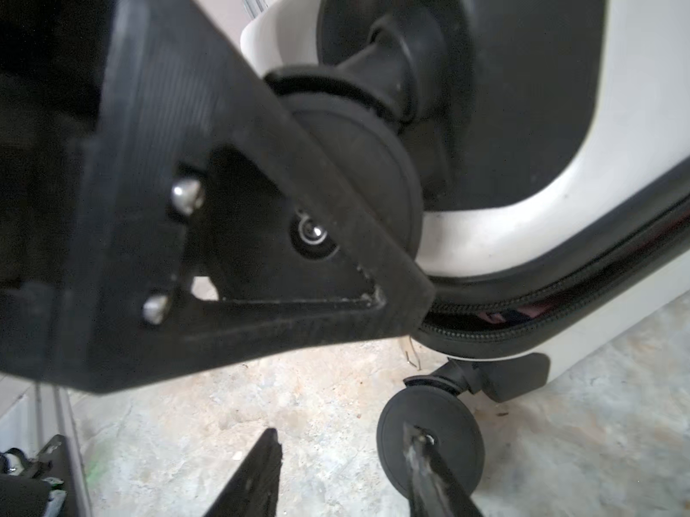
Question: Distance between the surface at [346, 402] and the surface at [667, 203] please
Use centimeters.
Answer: 21.8

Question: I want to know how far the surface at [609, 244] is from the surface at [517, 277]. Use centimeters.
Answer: 2.8

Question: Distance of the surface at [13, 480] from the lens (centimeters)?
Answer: 26.7

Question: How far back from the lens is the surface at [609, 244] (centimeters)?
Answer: 9.8

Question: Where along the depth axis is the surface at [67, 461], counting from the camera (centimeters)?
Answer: 31.9

